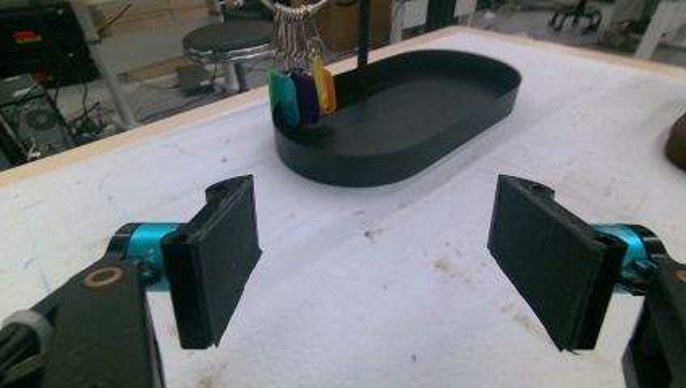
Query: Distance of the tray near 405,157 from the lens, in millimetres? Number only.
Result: 271
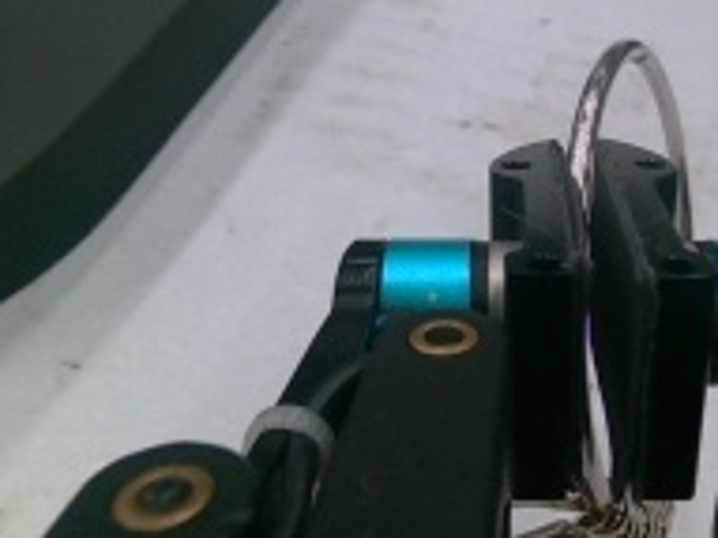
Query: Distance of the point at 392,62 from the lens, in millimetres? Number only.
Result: 236
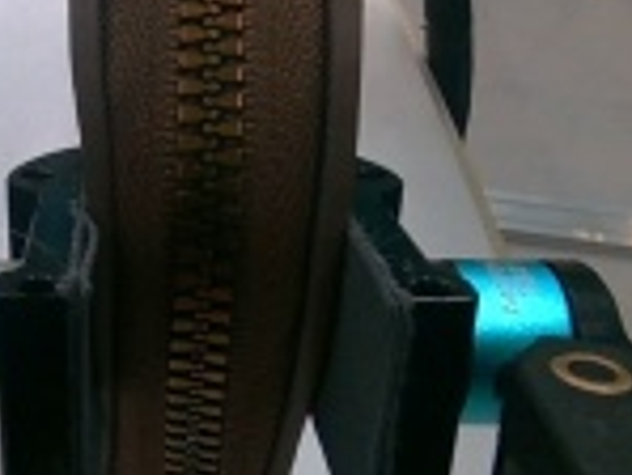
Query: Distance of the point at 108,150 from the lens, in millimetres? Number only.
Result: 85
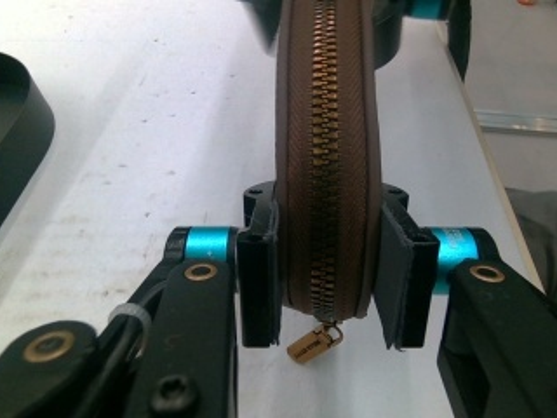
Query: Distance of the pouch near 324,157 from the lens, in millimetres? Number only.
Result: 83
